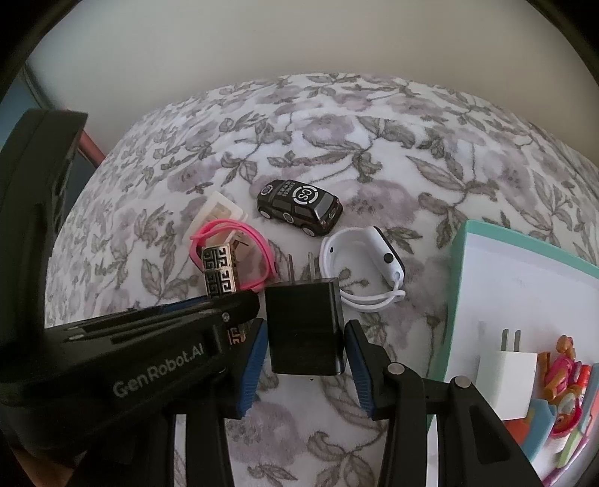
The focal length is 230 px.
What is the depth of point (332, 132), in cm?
21.4
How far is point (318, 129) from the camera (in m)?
0.22
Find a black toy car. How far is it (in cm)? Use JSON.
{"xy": [306, 206], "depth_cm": 15.7}
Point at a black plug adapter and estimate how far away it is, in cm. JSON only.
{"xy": [304, 315], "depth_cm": 11.2}
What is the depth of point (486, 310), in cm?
12.0
